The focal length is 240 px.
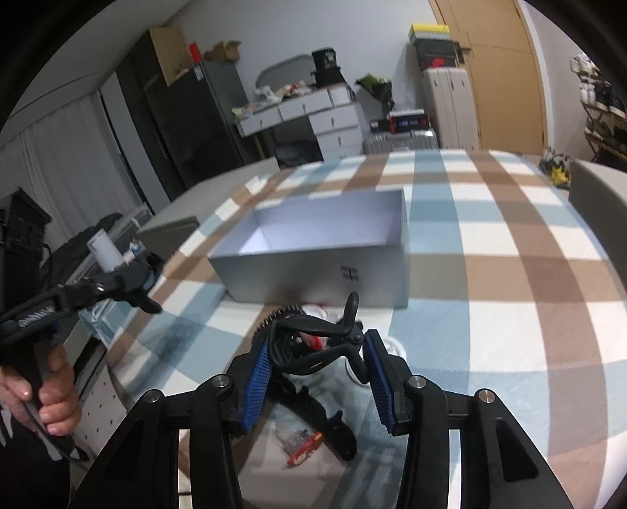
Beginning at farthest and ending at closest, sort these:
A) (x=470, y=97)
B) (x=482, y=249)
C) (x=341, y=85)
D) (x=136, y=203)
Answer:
(x=136, y=203)
(x=341, y=85)
(x=470, y=97)
(x=482, y=249)

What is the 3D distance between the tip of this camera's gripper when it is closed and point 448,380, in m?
0.09

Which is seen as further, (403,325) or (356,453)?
(403,325)

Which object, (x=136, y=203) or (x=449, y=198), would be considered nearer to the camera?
(x=449, y=198)

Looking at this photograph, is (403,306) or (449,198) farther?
(449,198)

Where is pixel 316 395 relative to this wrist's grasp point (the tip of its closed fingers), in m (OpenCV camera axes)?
(-0.004, 0.049, 0.023)

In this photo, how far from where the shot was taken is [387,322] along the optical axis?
183 mm

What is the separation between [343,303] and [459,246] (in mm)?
137

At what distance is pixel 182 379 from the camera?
190mm

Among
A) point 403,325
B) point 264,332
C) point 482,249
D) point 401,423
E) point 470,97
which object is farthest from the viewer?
point 470,97

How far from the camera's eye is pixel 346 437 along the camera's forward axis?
0.12m

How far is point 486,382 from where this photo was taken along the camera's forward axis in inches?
4.60

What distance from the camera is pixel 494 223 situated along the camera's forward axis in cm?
23.0

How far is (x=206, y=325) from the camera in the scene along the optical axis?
0.795ft

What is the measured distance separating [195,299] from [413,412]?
0.30 metres

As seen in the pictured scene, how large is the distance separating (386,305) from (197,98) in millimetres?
2255

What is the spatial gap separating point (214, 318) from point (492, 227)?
1.104 feet

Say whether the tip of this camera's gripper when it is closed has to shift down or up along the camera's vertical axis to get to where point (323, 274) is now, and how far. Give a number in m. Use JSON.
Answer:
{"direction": "up", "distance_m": 0.034}

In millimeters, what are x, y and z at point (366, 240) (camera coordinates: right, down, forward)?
(52, -35, 268)

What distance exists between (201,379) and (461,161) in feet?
1.84

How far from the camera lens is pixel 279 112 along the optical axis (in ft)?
4.88

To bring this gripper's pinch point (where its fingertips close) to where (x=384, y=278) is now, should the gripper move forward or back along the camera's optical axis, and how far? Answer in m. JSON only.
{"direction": "forward", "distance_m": 0.044}

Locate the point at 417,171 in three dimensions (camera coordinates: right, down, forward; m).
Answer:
(0.186, -0.193, 0.407)

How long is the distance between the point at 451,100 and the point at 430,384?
170.0cm

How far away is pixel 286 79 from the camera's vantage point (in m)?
1.60

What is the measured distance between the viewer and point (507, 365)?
0.387ft

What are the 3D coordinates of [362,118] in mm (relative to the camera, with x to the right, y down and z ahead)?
(321, -1174, 1564)
